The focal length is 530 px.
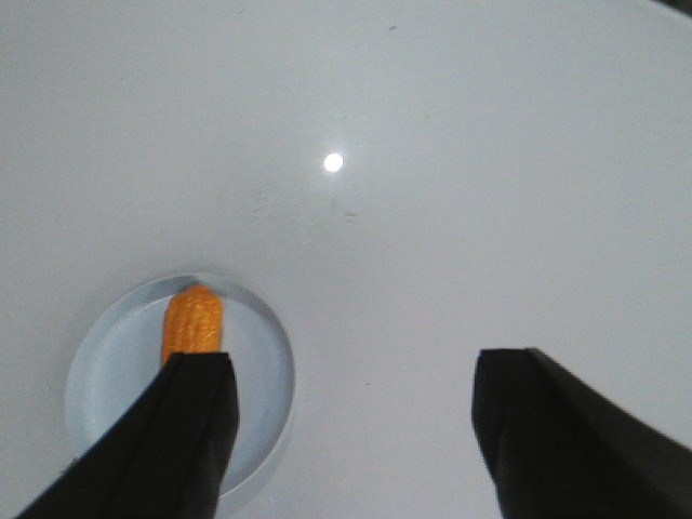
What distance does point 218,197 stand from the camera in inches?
20.20

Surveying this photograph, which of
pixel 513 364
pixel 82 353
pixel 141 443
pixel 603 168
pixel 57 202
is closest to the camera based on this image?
pixel 141 443

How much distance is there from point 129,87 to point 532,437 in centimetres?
55.4

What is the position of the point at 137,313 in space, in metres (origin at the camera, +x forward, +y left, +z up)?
(0.468, 0.179, -0.058)

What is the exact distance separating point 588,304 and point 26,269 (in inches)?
20.17

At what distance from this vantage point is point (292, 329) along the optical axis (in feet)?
1.560

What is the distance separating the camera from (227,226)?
50.4 centimetres

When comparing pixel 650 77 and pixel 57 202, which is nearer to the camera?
pixel 57 202

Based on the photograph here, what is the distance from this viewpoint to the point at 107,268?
48.4 centimetres

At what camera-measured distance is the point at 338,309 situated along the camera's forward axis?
0.483m

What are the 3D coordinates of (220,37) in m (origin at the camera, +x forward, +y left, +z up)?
(0.572, 0.131, 0.224)

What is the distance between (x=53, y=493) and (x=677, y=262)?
0.575 meters

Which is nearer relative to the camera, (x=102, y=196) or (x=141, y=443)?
(x=141, y=443)

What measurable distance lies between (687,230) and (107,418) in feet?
1.847

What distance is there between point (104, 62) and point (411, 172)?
33.6 centimetres

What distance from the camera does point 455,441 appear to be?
1.483ft

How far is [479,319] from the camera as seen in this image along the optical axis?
1.601 ft

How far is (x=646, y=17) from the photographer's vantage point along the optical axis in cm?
61.4

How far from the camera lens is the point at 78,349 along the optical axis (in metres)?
0.447

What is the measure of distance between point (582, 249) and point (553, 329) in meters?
0.087

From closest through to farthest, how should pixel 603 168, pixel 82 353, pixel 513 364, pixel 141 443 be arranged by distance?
pixel 141 443, pixel 513 364, pixel 82 353, pixel 603 168

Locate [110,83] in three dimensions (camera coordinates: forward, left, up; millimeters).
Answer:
(546, 236, 166)

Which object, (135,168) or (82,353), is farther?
(135,168)
